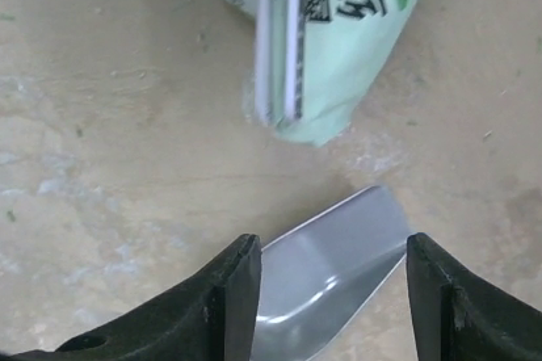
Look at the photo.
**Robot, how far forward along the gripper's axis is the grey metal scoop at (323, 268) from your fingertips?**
0.104 meters more.

